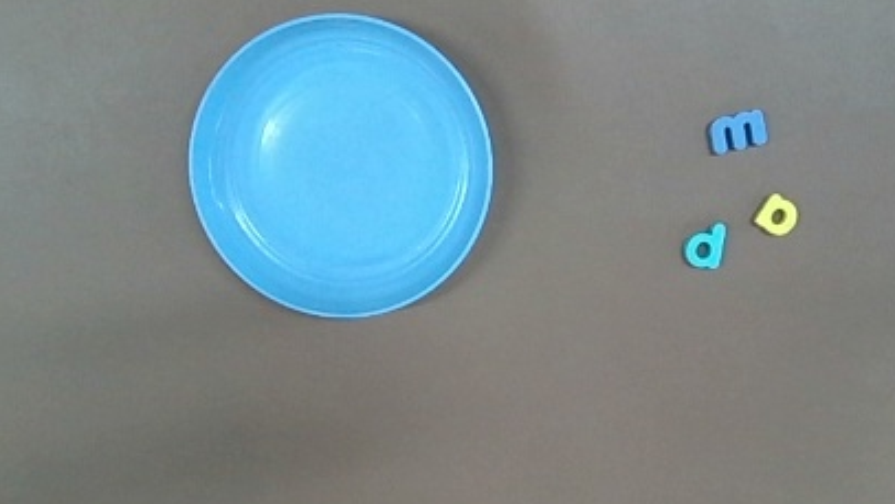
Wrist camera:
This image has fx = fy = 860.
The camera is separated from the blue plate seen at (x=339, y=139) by 57 cm.
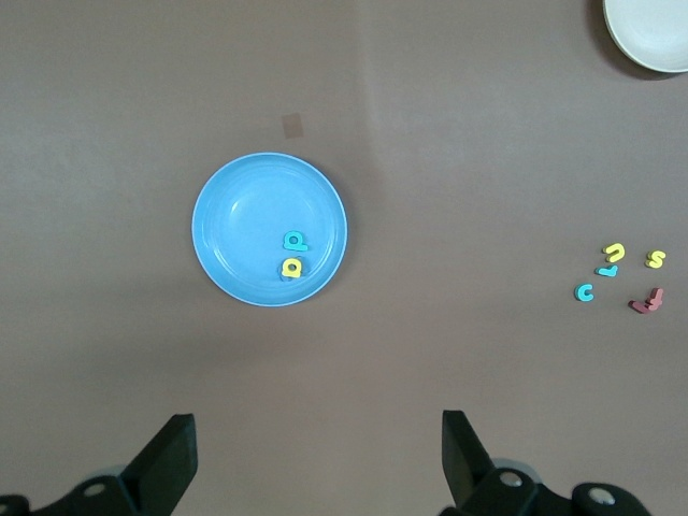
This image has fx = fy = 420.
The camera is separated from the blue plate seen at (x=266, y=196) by 54 cm.
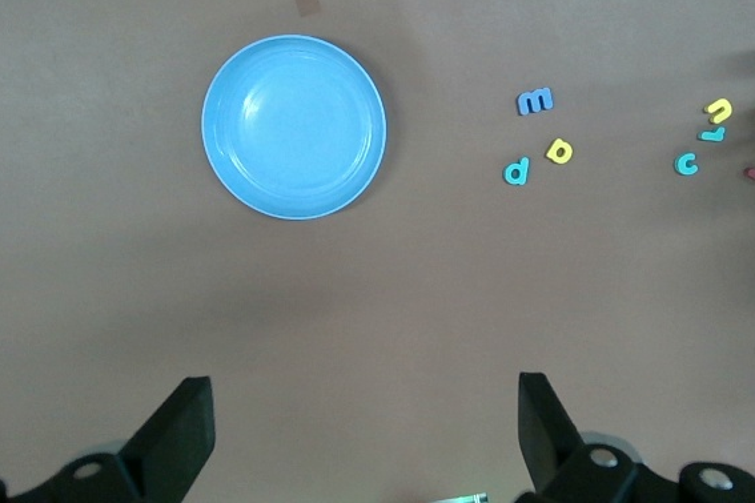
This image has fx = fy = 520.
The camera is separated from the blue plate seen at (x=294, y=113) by 57 cm.
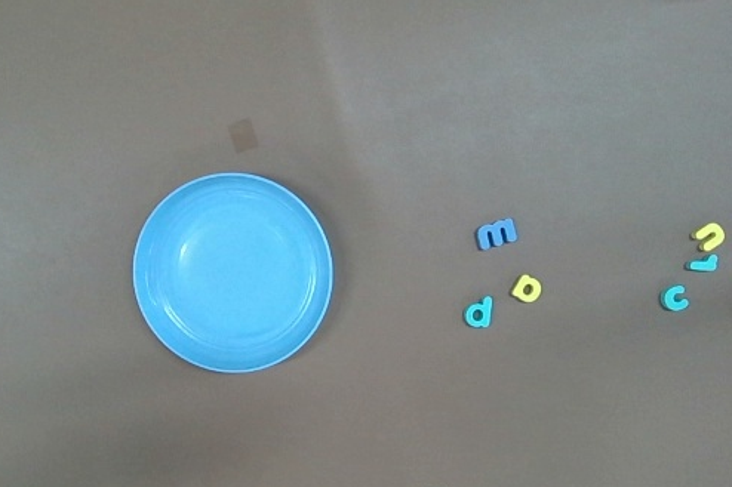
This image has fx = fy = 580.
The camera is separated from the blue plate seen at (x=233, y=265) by 58 cm.
